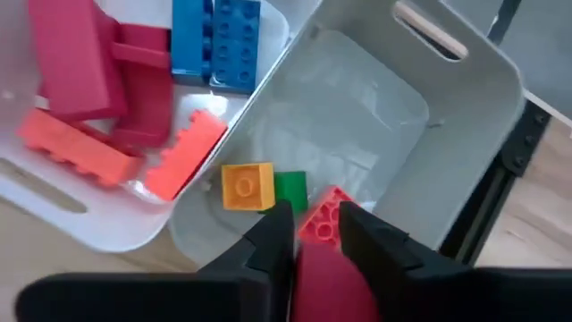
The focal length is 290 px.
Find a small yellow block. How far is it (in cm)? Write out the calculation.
Pixel: (247, 178)
Edges: (223, 189), (274, 186)
Apparent size = √((274 − 223)² + (189 − 186)²) = 51 px
Physical size ≈ 3.7 cm
Distance = focal length × physical size / apparent size = 290 × 3.7 / 51 = 21.0 cm
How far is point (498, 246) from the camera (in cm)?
26.7
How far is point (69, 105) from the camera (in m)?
0.151
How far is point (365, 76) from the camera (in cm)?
24.0
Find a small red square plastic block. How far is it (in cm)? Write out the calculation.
Pixel: (172, 174)
Edges: (155, 194), (212, 116)
Apparent size = √((212 − 155)² + (194 − 116)²) = 97 px
Physical size ≈ 6.3 cm
Distance = focal length × physical size / apparent size = 290 × 6.3 / 97 = 18.8 cm
